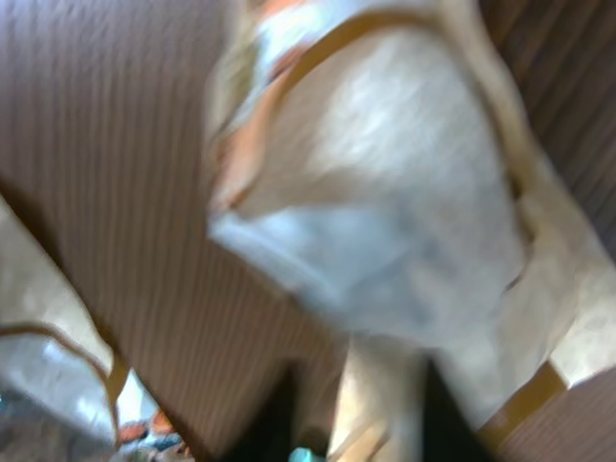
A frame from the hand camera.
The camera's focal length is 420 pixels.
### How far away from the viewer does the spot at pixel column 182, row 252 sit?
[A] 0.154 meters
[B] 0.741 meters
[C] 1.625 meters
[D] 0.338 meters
[A]

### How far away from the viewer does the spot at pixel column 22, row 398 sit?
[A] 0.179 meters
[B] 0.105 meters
[A]

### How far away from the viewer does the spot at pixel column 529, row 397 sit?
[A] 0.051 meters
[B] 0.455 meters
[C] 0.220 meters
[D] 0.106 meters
[C]

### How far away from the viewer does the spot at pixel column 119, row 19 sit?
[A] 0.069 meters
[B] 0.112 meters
[B]

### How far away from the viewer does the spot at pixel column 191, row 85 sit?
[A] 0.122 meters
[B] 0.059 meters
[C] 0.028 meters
[A]

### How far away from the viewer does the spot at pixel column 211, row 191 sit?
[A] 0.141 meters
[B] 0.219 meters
[A]

